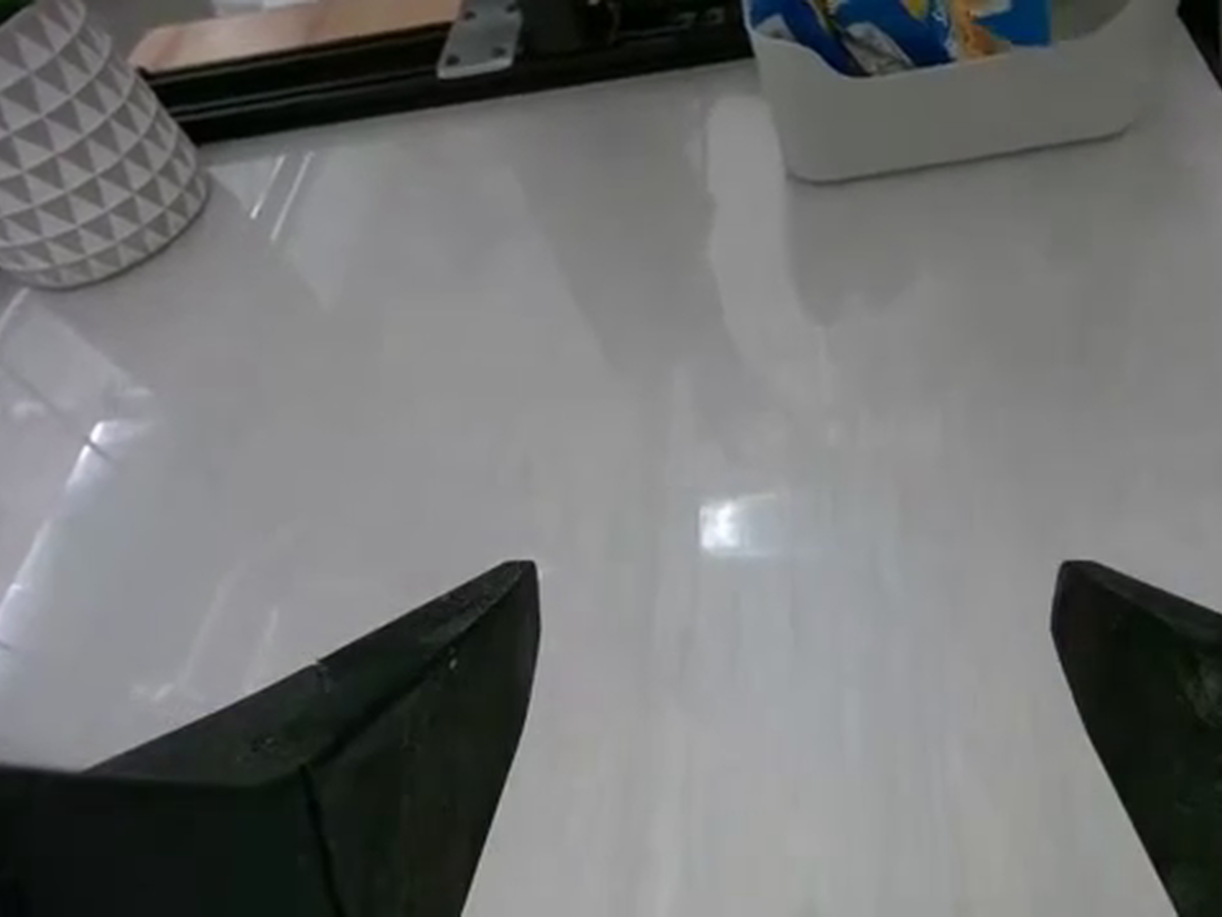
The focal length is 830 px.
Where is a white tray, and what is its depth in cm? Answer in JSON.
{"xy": [1034, 98], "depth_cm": 37.7}
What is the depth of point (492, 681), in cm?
8.8
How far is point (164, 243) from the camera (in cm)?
48.6
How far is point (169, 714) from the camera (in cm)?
31.6
